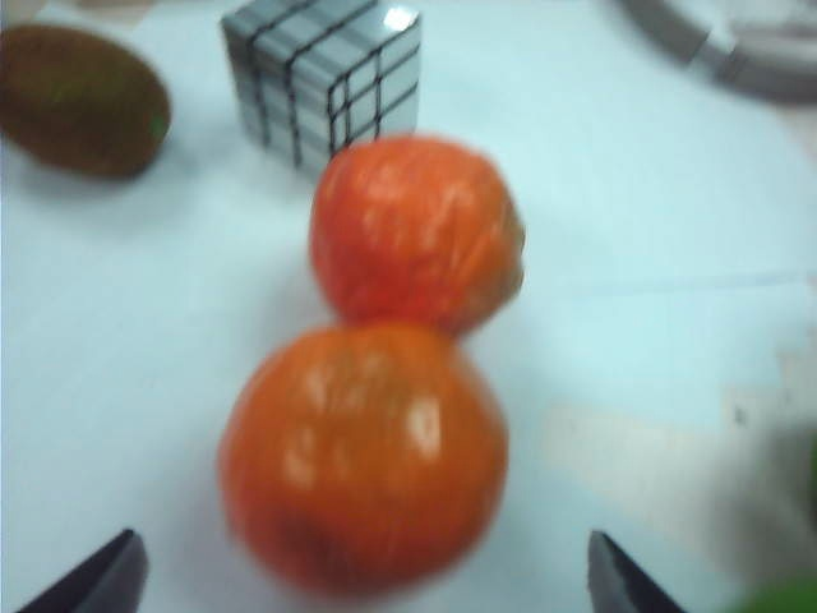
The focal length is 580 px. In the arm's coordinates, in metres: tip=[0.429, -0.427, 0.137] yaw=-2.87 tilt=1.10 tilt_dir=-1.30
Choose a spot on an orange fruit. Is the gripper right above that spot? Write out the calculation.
Orange fruit: pixel (364, 450)
Going straight down, the gripper lands at: (373, 578)
Offset right in the image ≈ -0.003 m
Offset up in the image ≈ 0.024 m
Image right, in the arm's axes = (cos(yaw), sin(yaw)) = (cos(-2.87), sin(-2.87)) = (-0.963, -0.268)
Image up, in the arm's axes = (-sin(yaw), cos(yaw)) = (0.268, -0.963)
Move = offset right × image right + offset up × image up = -0.003 × (-0.963, -0.268) + 0.024 × (0.268, -0.963) = (0.009, -0.022) m
New position = tip + move = (0.429, -0.427) + (0.009, -0.022) = (0.438, -0.449) m
Length of the move = √(0.009² + (-0.022)²) = 0.024 m
Lined up (within 0.02 m)? 0.024 ≥ 0.02, so no
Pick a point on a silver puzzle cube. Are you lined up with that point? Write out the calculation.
Silver puzzle cube: pixel (324, 69)
Going straight down, the gripper lands at: (373, 578)
Offset right in the image ≈ -0.029 m
Offset up in the image ≈ 0.169 m
Image right, in the arm's axes = (cos(yaw), sin(yaw)) = (cos(-2.87), sin(-2.87)) = (-0.963, -0.268)
Image up, in the arm's axes = (-sin(yaw), cos(yaw)) = (0.268, -0.963)
Move = offset right × image right + offset up × image up = -0.029 × (-0.963, -0.268) + 0.169 × (0.268, -0.963) = (0.073, -0.155) m
New position = tip + move = (0.429, -0.427) + (0.073, -0.155) = (0.502, -0.582) m
Length of the move = √(0.073² + (-0.155)²) = 0.171 m
Lined up (within 0.02 m)? 0.171 ≥ 0.02, so no
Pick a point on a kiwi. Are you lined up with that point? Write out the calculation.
Kiwi: pixel (83, 105)
Going straight down, the gripper lands at: (373, 578)
Offset right in the image ≈ -0.118 m
Offset up in the image ≈ 0.158 m
Image right, in the arm's axes = (cos(yaw), sin(yaw)) = (cos(-2.87), sin(-2.87)) = (-0.963, -0.268)
Image up, in the arm's axes = (-sin(yaw), cos(yaw)) = (0.268, -0.963)
Move = offset right × image right + offset up × image up = -0.118 × (-0.963, -0.268) + 0.158 × (0.268, -0.963) = (0.156, -0.121) m
New position = tip + move = (0.429, -0.427) + (0.156, -0.121) = (0.585, -0.548) m
Length of the move = √(0.156² + (-0.121)²) = 0.197 m
Lined up (within 0.02 m)? 0.197 ≥ 0.02, so no
